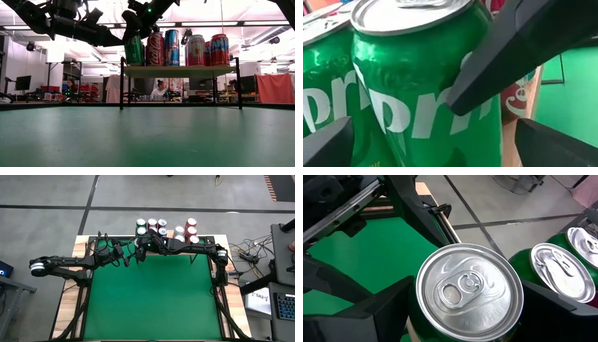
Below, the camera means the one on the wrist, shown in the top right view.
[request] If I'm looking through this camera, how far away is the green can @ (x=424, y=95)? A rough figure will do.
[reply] 12 cm, roughly.
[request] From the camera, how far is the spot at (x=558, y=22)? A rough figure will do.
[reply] Depth: 10 cm.
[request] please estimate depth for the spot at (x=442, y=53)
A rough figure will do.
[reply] Approximately 11 cm.
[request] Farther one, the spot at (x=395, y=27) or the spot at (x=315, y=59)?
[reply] The spot at (x=315, y=59) sits farther back.
